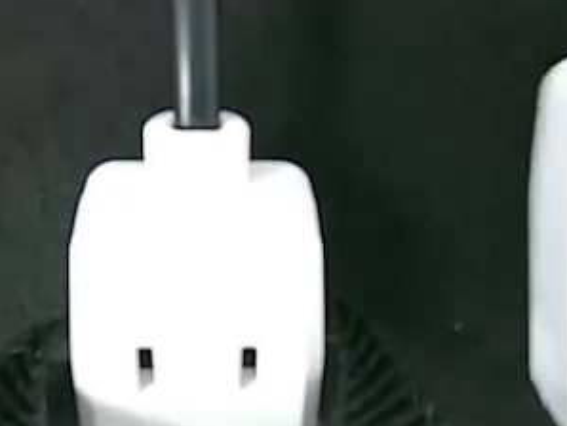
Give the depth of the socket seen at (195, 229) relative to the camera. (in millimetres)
95

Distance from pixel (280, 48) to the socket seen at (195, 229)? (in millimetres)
30

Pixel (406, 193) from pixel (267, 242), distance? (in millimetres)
29

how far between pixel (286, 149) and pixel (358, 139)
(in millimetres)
10

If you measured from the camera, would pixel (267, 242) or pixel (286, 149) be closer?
pixel (267, 242)

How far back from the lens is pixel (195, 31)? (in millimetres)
93

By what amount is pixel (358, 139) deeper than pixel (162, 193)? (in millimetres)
21

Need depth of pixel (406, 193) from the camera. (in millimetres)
118

